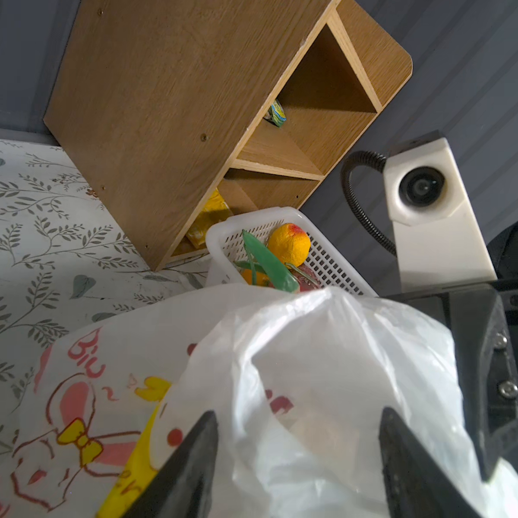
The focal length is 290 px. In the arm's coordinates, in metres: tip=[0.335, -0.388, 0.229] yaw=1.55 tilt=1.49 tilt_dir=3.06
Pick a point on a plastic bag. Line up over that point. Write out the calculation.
Plastic bag: at (370, 362)
Spot straight below the gripper: below the image
Gap right in the image: about 0.012 m
Gap up in the image: about 0.012 m
Image right, in the arm's axes = (cos(yaw), sin(yaw)) = (cos(1.55), sin(1.55)) = (0.021, 1.000)
Image up, in the arm's axes = (-sin(yaw), cos(yaw)) = (-1.000, 0.021)
Move = gap right * image right + gap up * image up = 0.012 * (0.021, 1.000) + 0.012 * (-1.000, 0.021) = (-0.012, 0.012) m
Target = tip + move = (0.335, -0.388) + (-0.012, 0.012) = (0.323, -0.376) m
Distance to move = sqrt((-0.012)^2 + 0.012^2) = 0.017 m
Lined up already (within 0.02 m)? 0.017 < 0.02, so yes
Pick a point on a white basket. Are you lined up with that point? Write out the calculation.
White basket: at (333, 268)
Spot straight below the gripper: below the image
Gap right in the image: about 0.178 m
Gap up in the image: about 0.378 m
Image right, in the arm's axes = (cos(yaw), sin(yaw)) = (cos(1.55), sin(1.55)) = (0.021, 1.000)
Image up, in the arm's axes = (-sin(yaw), cos(yaw)) = (-1.000, 0.021)
Move = gap right * image right + gap up * image up = 0.178 * (0.021, 1.000) + 0.378 * (-1.000, 0.021) = (-0.374, 0.186) m
Target = tip + move = (0.335, -0.388) + (-0.374, 0.186) = (-0.039, -0.202) m
Distance to move = sqrt((-0.374)^2 + 0.186^2) = 0.418 m
Lined up (within 0.02 m)? 0.418 >= 0.02, so no
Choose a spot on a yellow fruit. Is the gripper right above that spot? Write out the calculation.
Yellow fruit: at (289, 243)
Spot straight below the gripper: below the image
Gap right in the image: about 0.074 m
Gap up in the image: about 0.338 m
Image right, in the arm's axes = (cos(yaw), sin(yaw)) = (cos(1.55), sin(1.55)) = (0.021, 1.000)
Image up, in the arm's axes = (-sin(yaw), cos(yaw)) = (-1.000, 0.021)
Move = gap right * image right + gap up * image up = 0.074 * (0.021, 1.000) + 0.338 * (-1.000, 0.021) = (-0.336, 0.081) m
Target = tip + move = (0.335, -0.388) + (-0.336, 0.081) = (-0.001, -0.307) m
Distance to move = sqrt((-0.336)^2 + 0.081^2) = 0.346 m
Lined up (within 0.02 m)? 0.346 >= 0.02, so no
